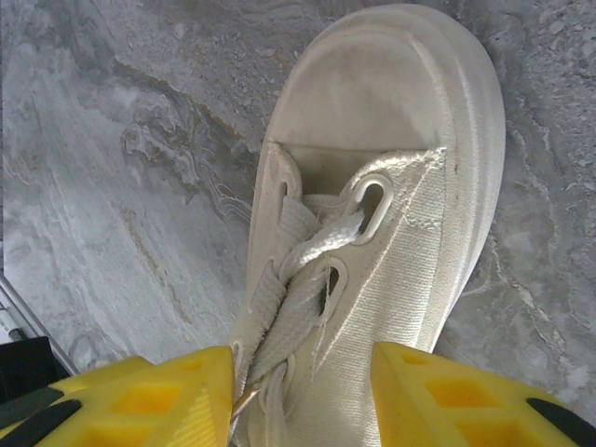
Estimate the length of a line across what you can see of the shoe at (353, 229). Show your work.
Physical span ≈ 8.6 cm
Edge pixels: (253, 213), (480, 250)
Span in the image = √((480 - 253)² + (250 - 213)²) = 230 px
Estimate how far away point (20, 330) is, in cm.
51.5
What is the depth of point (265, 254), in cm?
13.7
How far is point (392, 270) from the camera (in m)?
0.116
